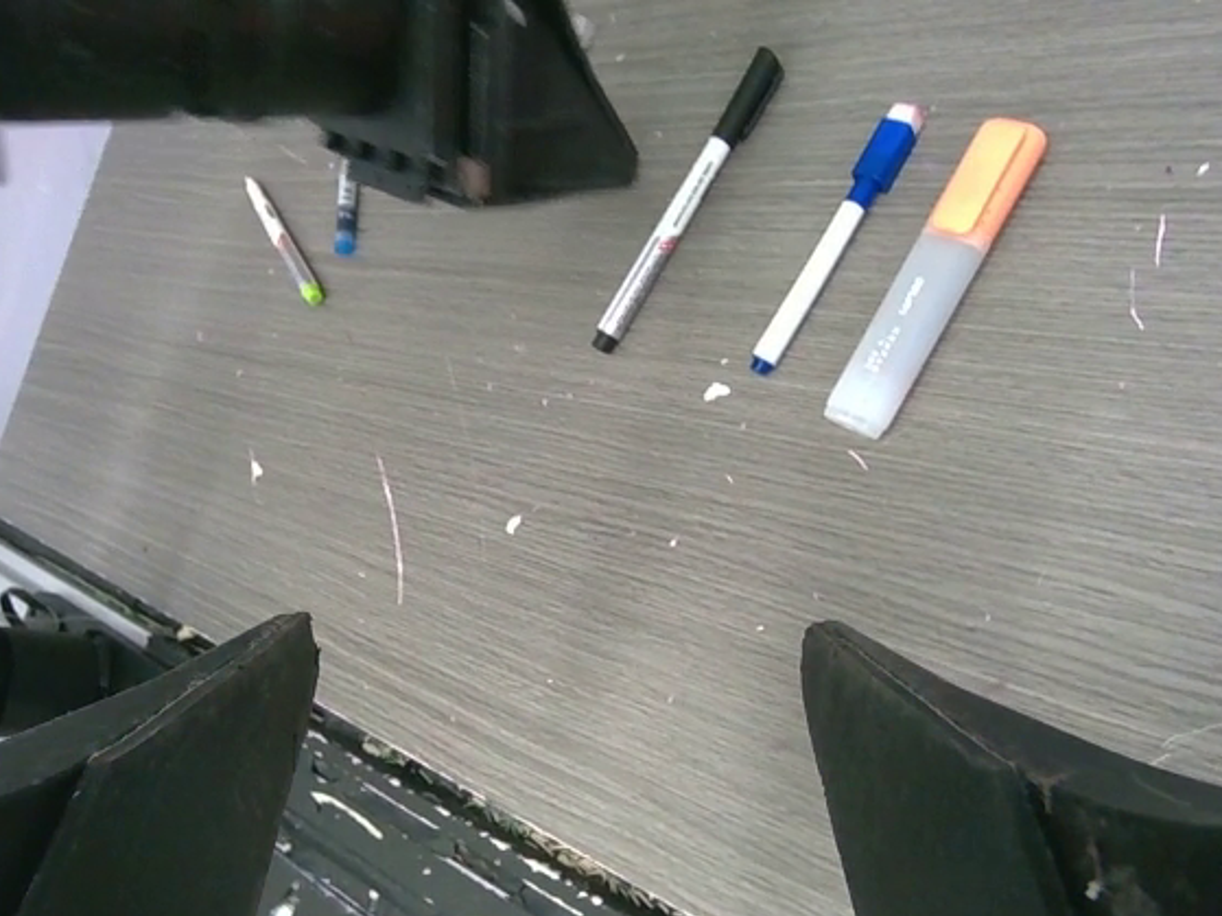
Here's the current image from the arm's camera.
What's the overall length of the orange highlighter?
About 11.6 centimetres
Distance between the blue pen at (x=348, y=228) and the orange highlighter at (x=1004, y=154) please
About 33.8 centimetres
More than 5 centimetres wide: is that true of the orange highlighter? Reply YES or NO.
NO
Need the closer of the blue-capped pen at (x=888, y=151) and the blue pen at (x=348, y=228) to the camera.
The blue-capped pen
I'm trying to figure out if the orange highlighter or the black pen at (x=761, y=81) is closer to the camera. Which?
The orange highlighter
